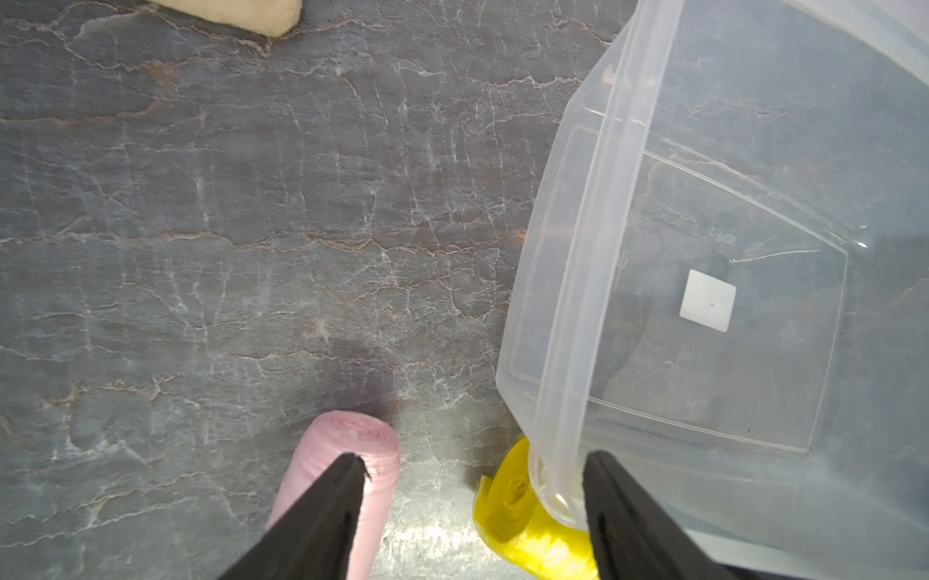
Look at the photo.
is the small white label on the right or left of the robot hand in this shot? right
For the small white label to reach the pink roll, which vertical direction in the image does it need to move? down
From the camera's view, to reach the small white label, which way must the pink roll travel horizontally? right
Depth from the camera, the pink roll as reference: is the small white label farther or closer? farther
